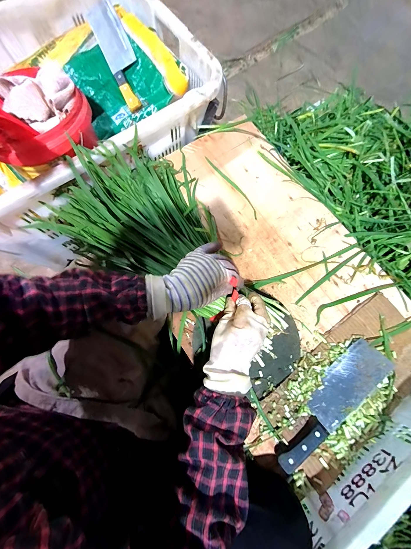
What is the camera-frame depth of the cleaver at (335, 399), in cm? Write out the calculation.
Edges: (382, 354), (277, 462)
Actual size across the line of sight: about 28.1 cm
Size in the image = sqrt((382 - 277)^2 + (462 - 354)^2) = 151 px
Focal length: about 220 px
Depth = focal length * actual size / size in the image = 220 * 28.1 / 151 = 40.9 cm
